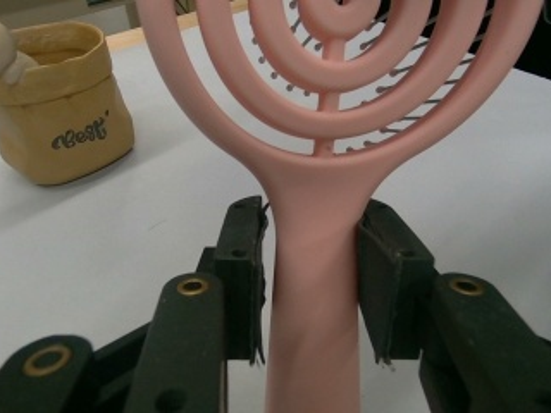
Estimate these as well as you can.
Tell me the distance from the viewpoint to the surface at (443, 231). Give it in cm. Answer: 22.1
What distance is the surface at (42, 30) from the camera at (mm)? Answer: 239
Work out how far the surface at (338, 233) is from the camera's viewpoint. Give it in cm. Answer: 8.2
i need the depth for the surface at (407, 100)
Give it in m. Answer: 0.076
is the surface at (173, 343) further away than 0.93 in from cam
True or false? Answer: True
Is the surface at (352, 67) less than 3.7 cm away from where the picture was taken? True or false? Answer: False
